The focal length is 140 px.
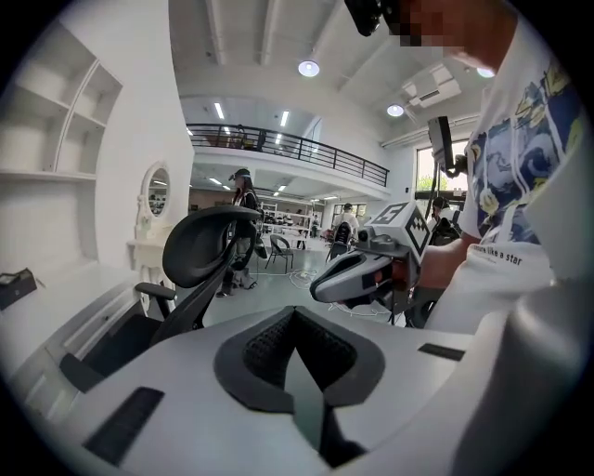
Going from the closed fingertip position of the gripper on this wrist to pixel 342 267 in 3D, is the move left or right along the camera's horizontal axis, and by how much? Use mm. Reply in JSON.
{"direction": "right", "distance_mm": 65}

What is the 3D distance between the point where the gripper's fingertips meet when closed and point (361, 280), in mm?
88

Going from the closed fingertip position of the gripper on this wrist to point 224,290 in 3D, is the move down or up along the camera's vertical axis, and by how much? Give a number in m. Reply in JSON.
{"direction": "down", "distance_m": 0.624}

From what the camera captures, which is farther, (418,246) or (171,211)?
(171,211)

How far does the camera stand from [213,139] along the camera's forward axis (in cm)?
344.0

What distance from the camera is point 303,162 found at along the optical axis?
3968mm

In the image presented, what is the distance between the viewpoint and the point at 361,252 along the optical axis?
200 mm

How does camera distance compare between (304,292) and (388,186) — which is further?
(388,186)

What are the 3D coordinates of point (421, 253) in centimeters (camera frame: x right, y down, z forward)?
(16.8, 1.9, 14.7)

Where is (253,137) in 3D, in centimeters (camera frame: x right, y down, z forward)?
(-131.1, -328.7, 385.7)

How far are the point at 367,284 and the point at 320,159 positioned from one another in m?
5.069

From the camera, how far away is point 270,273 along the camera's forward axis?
2484mm

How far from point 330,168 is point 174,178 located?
4181 mm

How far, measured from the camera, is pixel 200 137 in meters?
3.336

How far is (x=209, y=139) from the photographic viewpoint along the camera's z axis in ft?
11.109

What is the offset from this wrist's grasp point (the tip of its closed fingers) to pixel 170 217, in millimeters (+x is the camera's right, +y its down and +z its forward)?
(-1579, -328, 1313)

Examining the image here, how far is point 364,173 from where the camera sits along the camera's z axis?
473.2 centimetres

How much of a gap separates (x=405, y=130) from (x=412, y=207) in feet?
22.852

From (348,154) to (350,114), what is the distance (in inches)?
72.62

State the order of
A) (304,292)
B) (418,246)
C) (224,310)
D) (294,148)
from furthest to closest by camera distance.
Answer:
(294,148) > (304,292) > (224,310) > (418,246)

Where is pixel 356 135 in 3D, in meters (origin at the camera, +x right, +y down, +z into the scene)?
(2.433, -4.038, 4.469)

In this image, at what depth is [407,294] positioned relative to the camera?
17.0cm

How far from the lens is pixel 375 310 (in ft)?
5.692

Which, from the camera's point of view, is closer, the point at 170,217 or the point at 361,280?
the point at 361,280

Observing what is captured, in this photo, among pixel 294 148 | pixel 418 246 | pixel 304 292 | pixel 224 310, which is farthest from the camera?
pixel 294 148

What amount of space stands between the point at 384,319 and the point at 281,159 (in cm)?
441.7

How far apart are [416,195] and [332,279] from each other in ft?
19.339
